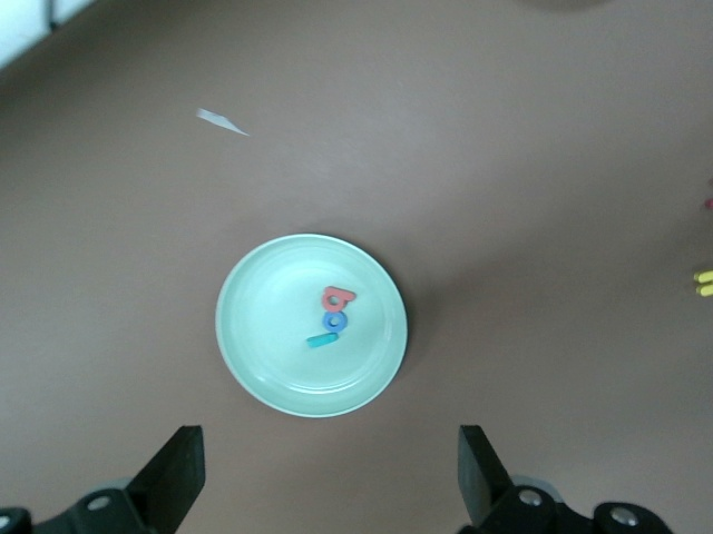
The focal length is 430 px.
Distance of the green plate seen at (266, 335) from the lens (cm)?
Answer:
About 47 centimetres.
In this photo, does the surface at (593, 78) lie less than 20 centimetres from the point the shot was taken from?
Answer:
No.
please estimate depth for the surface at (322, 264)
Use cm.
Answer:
Maybe 45 centimetres.
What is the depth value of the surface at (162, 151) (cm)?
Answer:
The depth is 45 centimetres.
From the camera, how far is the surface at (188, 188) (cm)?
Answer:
That's 45 centimetres.
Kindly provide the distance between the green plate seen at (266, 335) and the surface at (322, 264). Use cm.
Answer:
Straight line: 10 centimetres.
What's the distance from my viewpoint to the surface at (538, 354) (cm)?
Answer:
The camera is 46 centimetres from the surface at (538, 354).
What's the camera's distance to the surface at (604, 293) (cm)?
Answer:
Approximately 44 centimetres.
